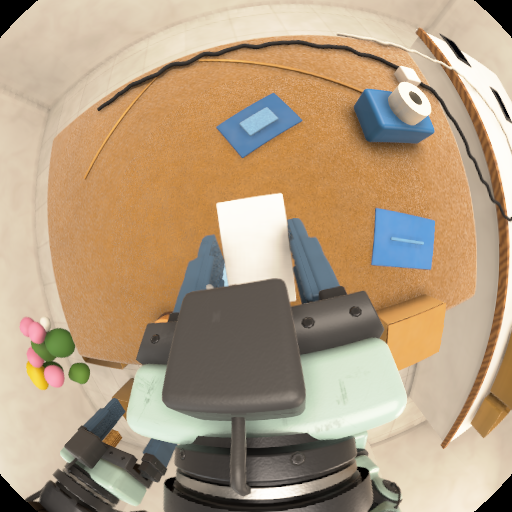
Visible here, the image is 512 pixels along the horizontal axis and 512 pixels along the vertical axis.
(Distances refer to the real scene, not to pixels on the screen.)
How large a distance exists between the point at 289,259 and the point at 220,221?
0.209 ft

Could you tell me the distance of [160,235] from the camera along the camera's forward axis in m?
0.438

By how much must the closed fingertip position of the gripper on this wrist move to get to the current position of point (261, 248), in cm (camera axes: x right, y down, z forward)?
(0.6, 0.5, 0.4)

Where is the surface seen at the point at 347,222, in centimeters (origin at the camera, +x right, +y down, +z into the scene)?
(19.7, -7.2, 40.2)

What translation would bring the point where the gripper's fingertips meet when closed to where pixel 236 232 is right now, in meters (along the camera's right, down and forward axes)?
(-0.014, -0.008, 0.004)

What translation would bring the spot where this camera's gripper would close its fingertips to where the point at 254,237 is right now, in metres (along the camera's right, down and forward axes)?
(0.001, -0.004, 0.004)

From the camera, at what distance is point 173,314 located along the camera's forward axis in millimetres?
92

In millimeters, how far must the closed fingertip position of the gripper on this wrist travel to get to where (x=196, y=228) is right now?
305

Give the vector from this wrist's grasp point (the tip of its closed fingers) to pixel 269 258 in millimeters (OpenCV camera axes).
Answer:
(13, 13, 4)

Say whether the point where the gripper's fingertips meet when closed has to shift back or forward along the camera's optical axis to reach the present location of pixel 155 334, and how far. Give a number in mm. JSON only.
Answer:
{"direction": "back", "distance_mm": 84}

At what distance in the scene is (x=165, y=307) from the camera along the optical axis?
45.4 centimetres

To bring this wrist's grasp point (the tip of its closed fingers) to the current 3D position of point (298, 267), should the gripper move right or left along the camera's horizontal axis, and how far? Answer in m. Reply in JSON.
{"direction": "right", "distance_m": 0.024}

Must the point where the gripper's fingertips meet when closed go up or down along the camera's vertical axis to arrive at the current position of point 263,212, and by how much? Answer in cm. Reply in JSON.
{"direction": "up", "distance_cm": 2.3}

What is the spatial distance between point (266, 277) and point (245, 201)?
64 mm

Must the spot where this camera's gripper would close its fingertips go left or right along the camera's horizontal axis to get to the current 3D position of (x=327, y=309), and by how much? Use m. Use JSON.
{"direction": "right", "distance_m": 0.028}

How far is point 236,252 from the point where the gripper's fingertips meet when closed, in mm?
17

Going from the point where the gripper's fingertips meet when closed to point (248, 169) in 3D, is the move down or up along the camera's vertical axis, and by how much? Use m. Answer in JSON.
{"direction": "up", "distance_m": 0.175}

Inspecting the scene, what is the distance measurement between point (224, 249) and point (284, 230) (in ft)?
0.167

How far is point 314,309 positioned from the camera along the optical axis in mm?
70

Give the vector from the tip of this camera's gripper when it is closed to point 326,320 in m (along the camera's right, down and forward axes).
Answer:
(0.026, 0.034, -0.093)
